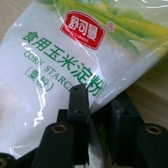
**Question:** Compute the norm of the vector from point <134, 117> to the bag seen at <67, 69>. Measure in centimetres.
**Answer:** 4.2

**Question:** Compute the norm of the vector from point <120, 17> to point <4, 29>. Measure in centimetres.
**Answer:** 16.8

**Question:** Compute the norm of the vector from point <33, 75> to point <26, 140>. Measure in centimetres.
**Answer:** 3.3

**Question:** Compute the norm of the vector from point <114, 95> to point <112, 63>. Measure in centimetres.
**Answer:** 1.6

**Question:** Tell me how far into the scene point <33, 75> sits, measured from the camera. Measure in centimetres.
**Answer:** 9.7

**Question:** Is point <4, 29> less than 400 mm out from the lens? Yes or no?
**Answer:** Yes.

